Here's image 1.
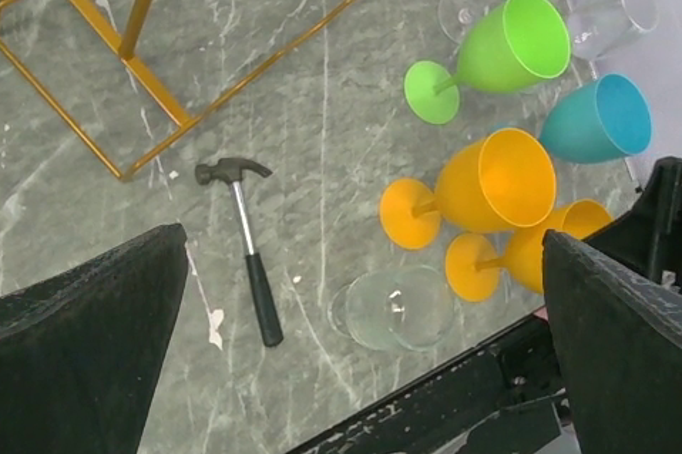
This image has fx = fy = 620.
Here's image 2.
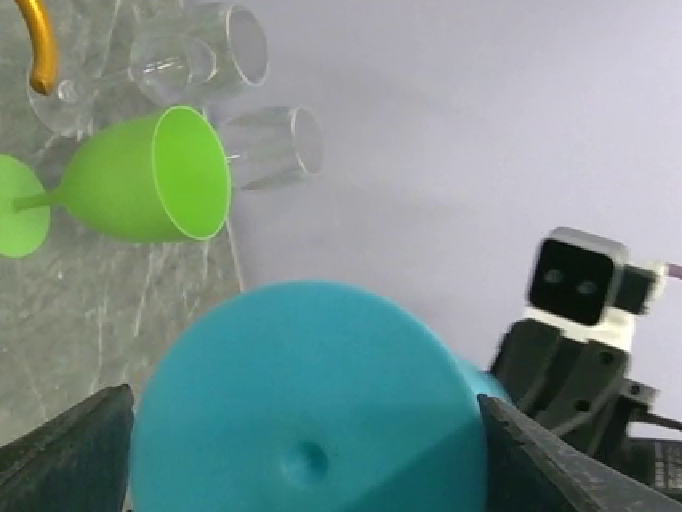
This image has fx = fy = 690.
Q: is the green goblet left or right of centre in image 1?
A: right
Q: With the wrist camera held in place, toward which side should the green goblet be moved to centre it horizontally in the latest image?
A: right
